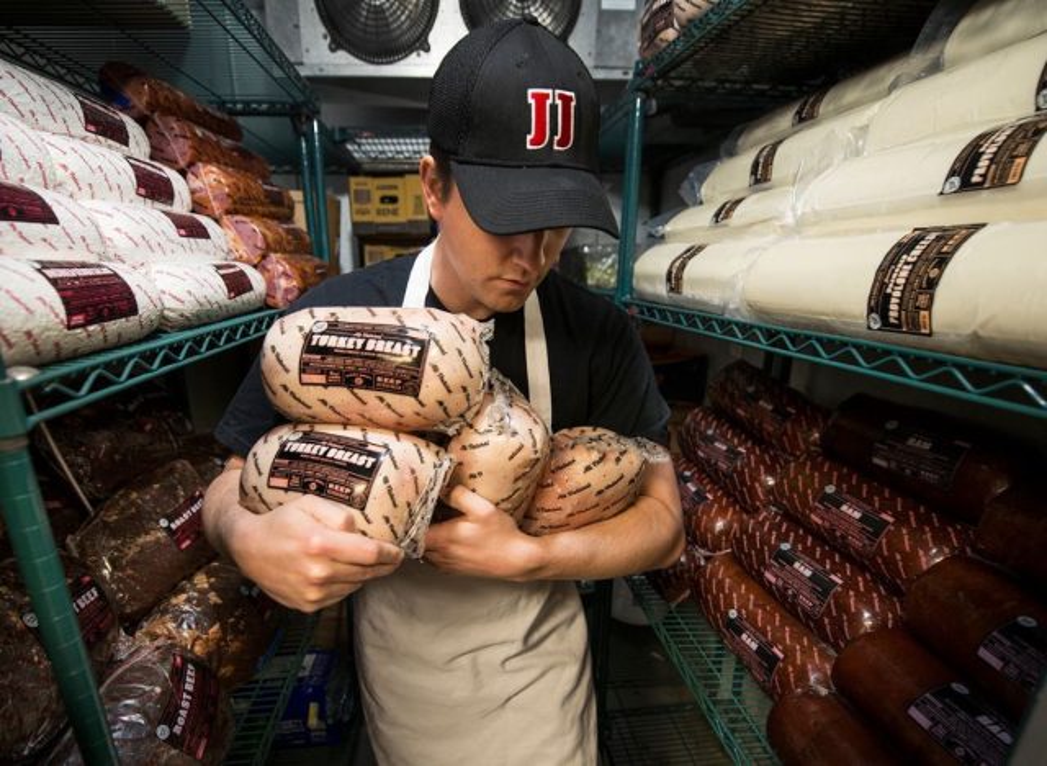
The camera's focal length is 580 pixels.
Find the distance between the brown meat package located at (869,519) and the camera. ~81.1 cm
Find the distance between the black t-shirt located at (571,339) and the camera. ~77.9 cm
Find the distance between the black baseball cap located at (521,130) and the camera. ~60.3 cm
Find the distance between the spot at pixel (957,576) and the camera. ~67.3 cm
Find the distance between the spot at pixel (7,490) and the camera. ~42.8 cm
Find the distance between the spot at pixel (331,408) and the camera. ~51.5 cm
